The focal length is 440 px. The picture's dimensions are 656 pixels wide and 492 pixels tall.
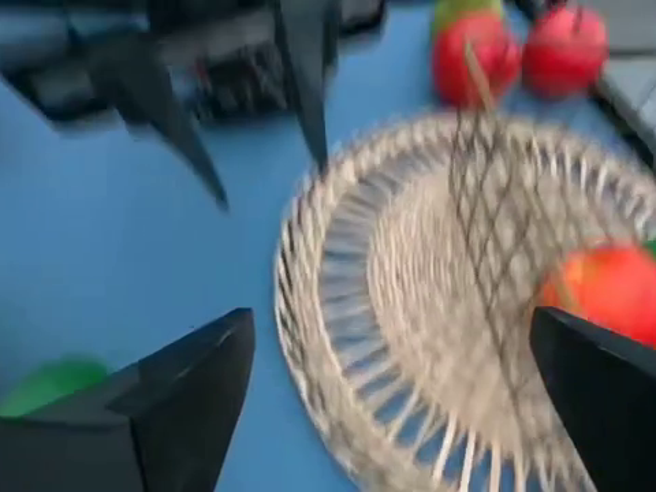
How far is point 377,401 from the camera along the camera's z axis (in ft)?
0.843

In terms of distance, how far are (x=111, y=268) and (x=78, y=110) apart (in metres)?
0.116

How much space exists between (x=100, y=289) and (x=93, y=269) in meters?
0.016

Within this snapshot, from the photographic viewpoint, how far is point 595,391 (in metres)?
0.080

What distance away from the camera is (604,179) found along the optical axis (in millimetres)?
372

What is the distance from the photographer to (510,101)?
425mm

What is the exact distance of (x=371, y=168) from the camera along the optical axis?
1.173ft

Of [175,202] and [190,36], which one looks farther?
[175,202]

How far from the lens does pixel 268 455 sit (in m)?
0.241

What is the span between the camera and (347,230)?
0.322 m

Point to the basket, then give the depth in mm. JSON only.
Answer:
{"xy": [458, 301], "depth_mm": 296}

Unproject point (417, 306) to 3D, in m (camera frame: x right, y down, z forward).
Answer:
(0.060, 0.040, 0.292)

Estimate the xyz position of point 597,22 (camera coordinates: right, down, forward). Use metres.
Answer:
(0.253, -0.209, 0.401)

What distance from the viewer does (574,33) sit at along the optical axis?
15.52 inches

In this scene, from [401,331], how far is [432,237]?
3.16 inches

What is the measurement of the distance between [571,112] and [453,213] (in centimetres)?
20.1

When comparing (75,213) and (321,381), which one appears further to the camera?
(75,213)

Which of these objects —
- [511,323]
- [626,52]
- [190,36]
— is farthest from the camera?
[626,52]
